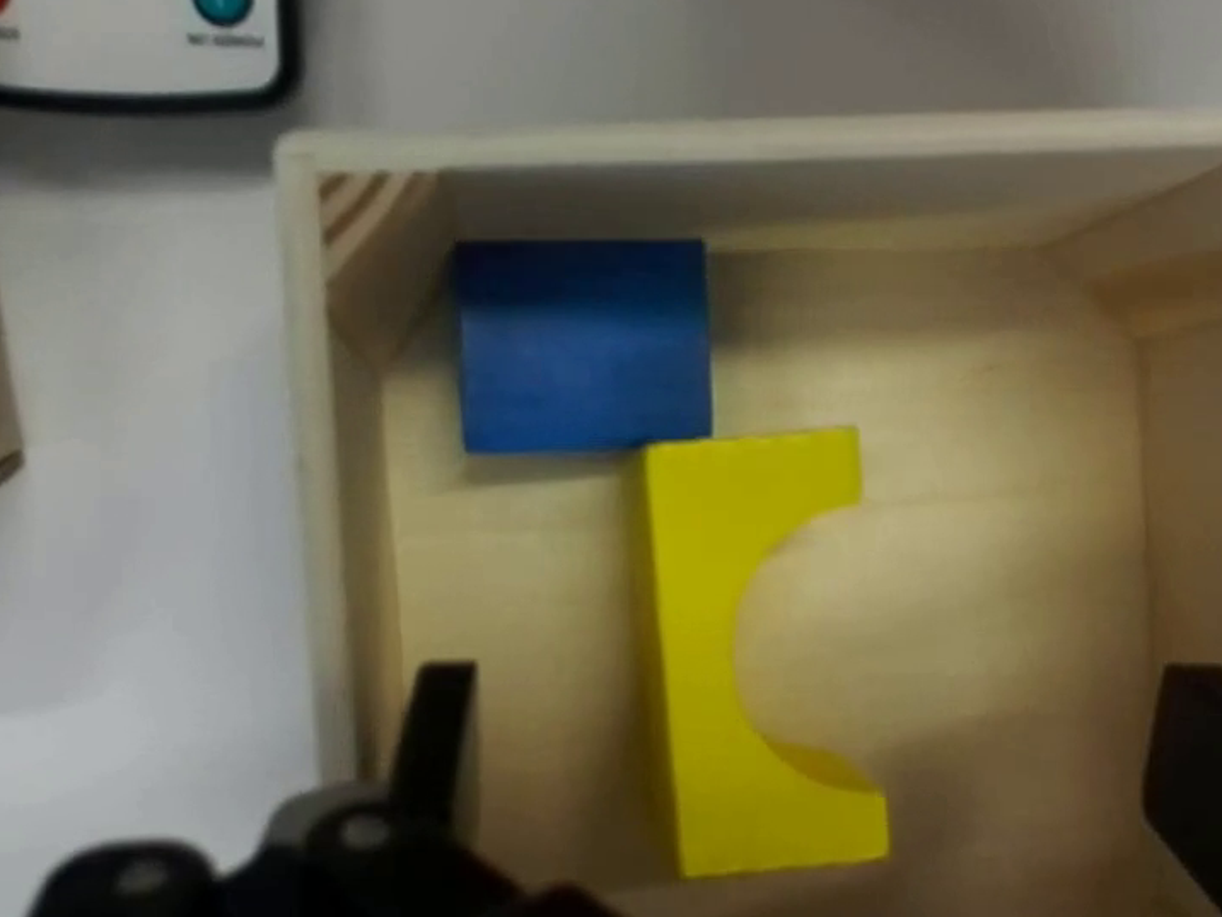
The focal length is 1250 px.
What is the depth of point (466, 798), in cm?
13.7
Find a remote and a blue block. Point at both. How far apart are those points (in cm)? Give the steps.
Remote: pixel (53, 29), depth ≈ 16.4 cm
Blue block: pixel (584, 311), depth ≈ 17.6 cm
Difference in the image plane ≈ 7.8 cm
Depth difference = 17.6 − 16.4 = 1.2 cm
Distance = √(difference in the image plane² + depth difference²) = √(7.8² + 1.2²) = 7.9 cm
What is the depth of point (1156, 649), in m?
0.207
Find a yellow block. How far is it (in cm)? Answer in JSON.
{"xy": [765, 806], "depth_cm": 17.5}
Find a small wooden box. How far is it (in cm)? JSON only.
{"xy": [1091, 303], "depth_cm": 20.0}
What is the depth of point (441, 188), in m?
0.144
